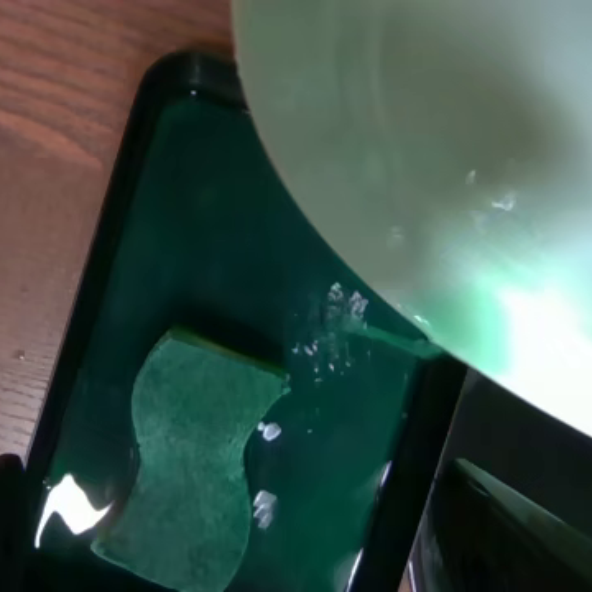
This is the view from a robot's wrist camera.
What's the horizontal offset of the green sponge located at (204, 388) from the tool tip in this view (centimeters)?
left 1.3
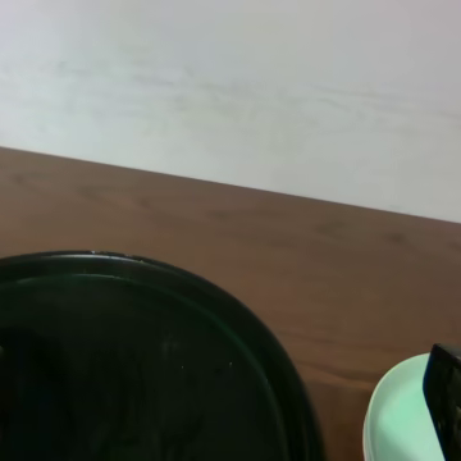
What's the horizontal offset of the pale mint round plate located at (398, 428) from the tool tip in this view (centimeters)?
right 12.1
